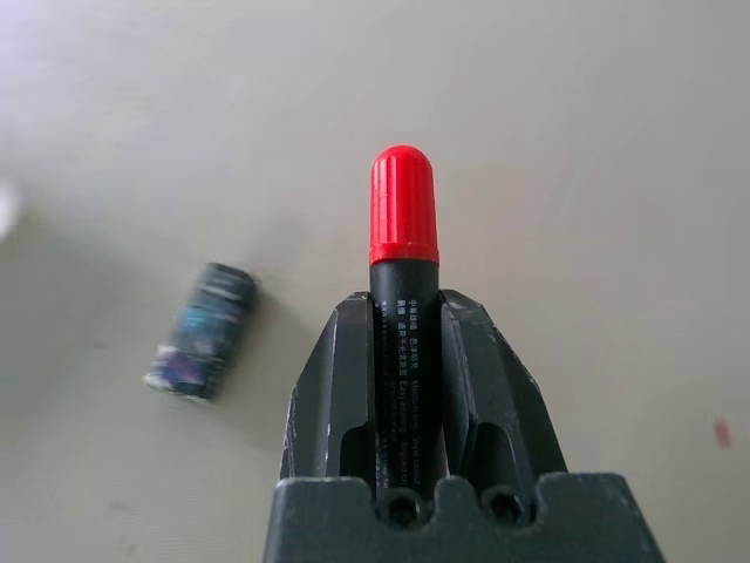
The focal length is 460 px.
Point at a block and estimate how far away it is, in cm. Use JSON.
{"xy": [200, 332], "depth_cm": 13.9}
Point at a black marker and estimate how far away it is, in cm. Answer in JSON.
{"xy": [404, 270], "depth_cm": 11.0}
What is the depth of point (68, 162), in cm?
18.5
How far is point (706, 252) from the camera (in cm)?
16.1
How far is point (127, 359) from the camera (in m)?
0.155
